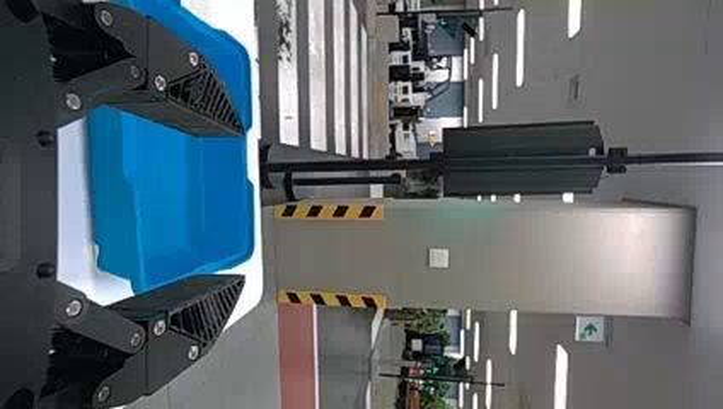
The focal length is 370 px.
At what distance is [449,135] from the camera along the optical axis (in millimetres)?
1804

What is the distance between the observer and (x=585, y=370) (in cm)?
367.0

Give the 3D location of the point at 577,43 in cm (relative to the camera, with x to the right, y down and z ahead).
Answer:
(236.8, -180.1, 414.3)

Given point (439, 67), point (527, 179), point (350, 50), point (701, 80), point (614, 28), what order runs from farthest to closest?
point (439, 67) > point (350, 50) > point (614, 28) > point (701, 80) > point (527, 179)

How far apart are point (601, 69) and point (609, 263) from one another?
2.173m

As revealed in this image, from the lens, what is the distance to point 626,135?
3066 mm

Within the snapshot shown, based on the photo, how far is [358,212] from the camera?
259.5 centimetres

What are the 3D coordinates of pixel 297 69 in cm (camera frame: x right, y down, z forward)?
(-58.7, -112.7, 310.8)

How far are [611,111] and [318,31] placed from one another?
2.853m

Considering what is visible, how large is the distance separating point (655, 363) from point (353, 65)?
4.751m

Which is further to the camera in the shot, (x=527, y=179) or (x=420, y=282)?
(x=420, y=282)

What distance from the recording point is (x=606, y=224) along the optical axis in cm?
233.9

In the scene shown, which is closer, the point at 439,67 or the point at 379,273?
the point at 379,273

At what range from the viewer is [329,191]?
4.230m

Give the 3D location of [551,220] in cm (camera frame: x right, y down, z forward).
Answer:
(119.6, 11.7, 239.3)

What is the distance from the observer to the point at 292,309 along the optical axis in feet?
9.534

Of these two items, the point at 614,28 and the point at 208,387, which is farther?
the point at 614,28

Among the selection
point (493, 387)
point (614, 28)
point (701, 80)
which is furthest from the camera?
point (493, 387)

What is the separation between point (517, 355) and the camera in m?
6.291

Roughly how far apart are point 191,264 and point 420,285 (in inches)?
86.06

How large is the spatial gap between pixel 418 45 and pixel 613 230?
28.833ft

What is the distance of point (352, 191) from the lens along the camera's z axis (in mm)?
5497

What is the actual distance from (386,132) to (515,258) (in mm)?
6445
